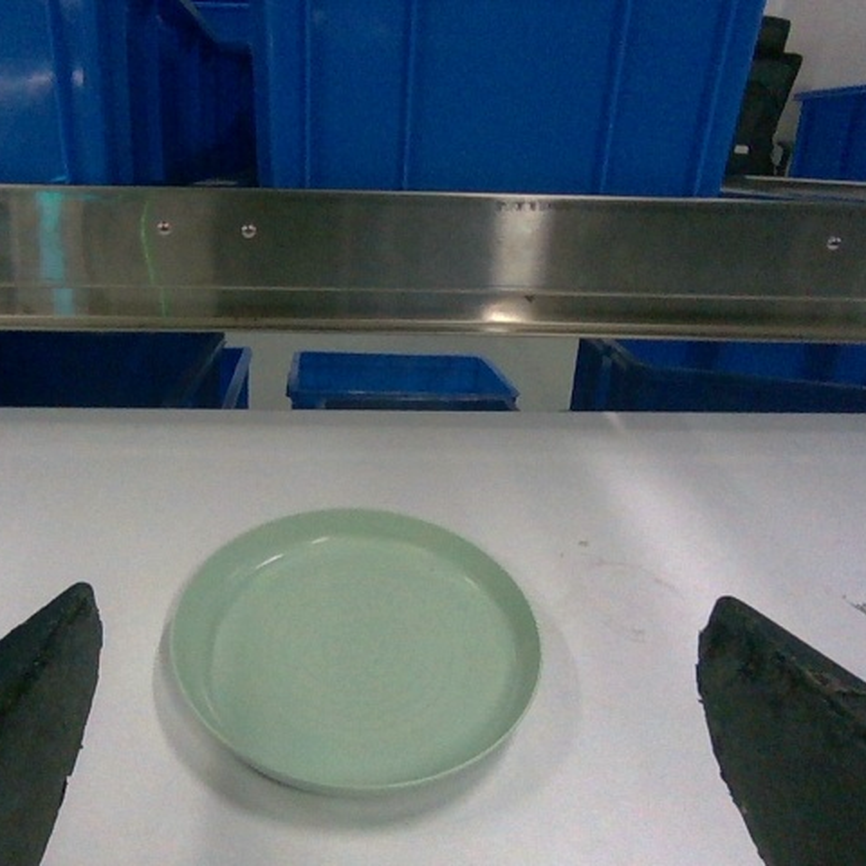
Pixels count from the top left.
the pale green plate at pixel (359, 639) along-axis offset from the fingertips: 20cm
